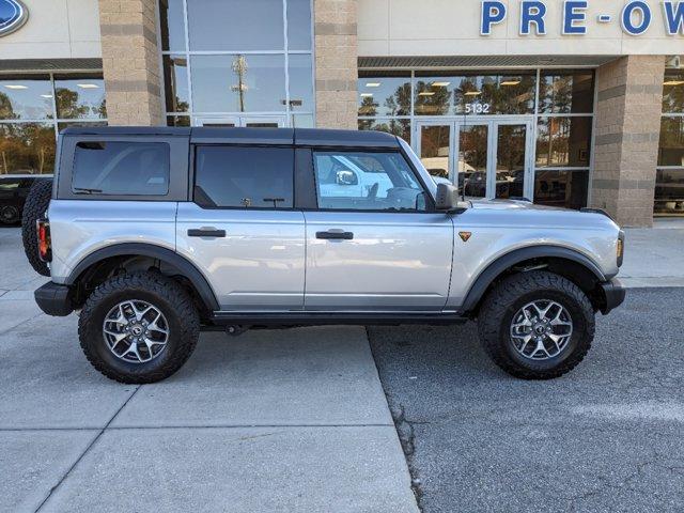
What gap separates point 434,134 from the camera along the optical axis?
13.4 meters

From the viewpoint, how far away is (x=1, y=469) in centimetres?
282

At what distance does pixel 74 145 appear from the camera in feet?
12.5

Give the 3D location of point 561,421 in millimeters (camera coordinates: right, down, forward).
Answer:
(1396, 1049, 3338)

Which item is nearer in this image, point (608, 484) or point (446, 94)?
point (608, 484)

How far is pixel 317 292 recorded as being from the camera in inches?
153

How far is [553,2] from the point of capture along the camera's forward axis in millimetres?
11336

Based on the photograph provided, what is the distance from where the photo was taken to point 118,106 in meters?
10.5

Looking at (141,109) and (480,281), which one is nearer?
(480,281)

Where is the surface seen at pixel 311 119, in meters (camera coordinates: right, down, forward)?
(-0.70, -3.16, 12.08)

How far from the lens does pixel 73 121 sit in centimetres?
1326

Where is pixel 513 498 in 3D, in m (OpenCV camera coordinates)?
(0.84, 1.19, 2.58)

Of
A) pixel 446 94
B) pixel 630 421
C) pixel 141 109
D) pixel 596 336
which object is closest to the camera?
pixel 630 421

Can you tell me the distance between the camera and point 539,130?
44.6 ft

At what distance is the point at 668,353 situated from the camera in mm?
4531

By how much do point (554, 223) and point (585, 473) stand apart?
183 centimetres

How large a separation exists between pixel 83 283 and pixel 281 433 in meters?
1.98

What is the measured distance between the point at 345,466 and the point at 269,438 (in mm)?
539

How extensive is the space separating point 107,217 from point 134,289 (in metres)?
0.54

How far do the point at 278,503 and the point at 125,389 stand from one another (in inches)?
72.6

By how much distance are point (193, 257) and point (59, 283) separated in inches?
40.2

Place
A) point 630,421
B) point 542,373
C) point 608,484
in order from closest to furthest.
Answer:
point 608,484 → point 630,421 → point 542,373

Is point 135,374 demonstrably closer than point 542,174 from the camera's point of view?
Yes
